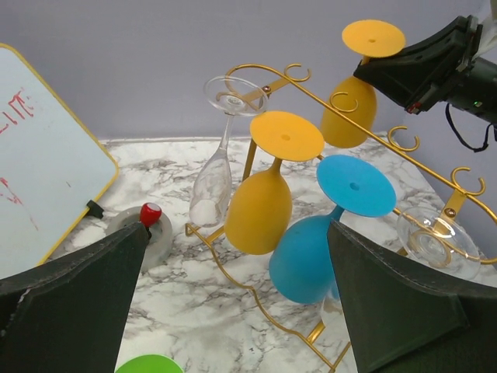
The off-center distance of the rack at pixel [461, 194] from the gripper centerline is 21.5 centimetres to the right.
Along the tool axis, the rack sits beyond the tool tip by 10.6 centimetres.
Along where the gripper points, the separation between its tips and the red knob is 22.1 centimetres.
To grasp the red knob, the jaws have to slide left.
